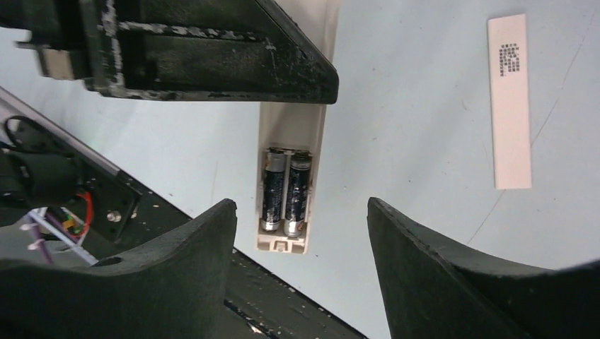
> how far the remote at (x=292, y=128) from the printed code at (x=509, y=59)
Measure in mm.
241
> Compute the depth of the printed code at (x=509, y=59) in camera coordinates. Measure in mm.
265
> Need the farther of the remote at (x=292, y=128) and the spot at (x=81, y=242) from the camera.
spot at (x=81, y=242)
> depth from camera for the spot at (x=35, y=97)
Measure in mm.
393
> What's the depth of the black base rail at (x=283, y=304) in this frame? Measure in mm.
327
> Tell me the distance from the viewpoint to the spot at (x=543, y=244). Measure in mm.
268
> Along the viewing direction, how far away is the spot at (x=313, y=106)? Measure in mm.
130
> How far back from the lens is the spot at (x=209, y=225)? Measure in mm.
106
